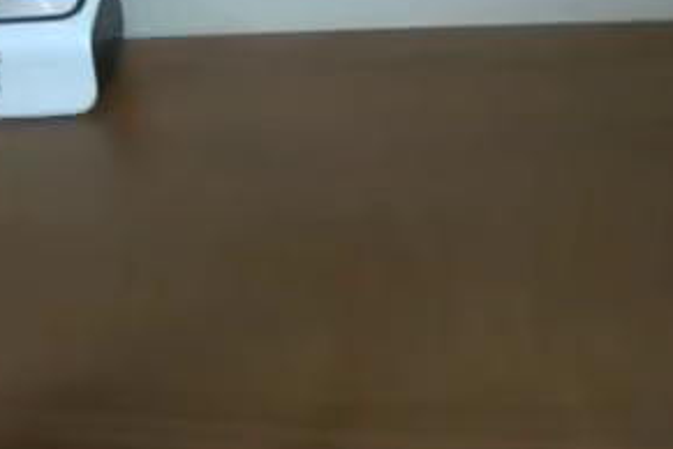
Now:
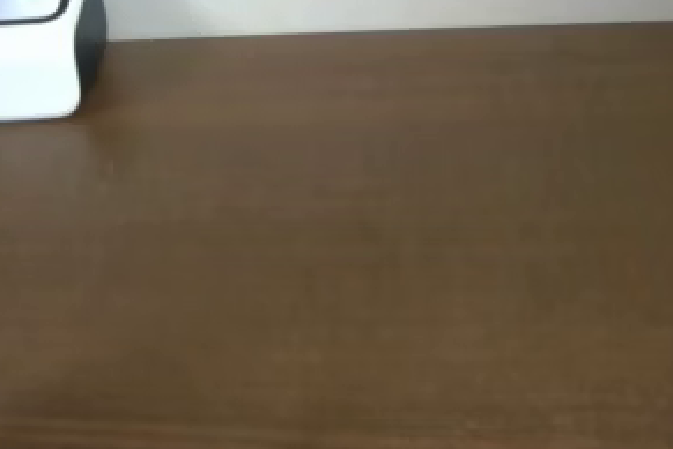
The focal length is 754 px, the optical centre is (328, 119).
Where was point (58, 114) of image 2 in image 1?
[76, 111]
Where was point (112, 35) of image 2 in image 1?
[129, 32]
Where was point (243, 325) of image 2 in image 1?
[258, 322]
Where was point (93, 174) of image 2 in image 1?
[109, 171]
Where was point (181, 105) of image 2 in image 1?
[196, 102]
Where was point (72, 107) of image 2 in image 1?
[90, 105]
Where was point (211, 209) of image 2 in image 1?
[226, 206]
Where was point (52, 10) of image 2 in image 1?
[69, 7]
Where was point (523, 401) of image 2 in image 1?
[539, 402]
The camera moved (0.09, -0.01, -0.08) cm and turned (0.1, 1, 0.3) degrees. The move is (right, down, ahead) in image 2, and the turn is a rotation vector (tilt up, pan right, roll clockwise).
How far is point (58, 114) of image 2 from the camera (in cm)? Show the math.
In image 1: (76, 111)
Lens distortion: small
Without the rotation = (76, 111) rotated by (-0.1, -1, -0.3) degrees = (61, 114)
Disparity in x = 61 - 58 = 3 px, too small to triangulate
Depth by eye ~ 52.7 cm
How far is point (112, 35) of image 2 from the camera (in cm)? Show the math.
In image 1: (129, 32)
Lens distortion: small
Without the rotation = (129, 32) rotated by (-0.1, -1, -0.3) degrees = (114, 34)
Disparity in x = 114 - 112 = 2 px, too small to triangulate
Depth by eye ~ 64.7 cm
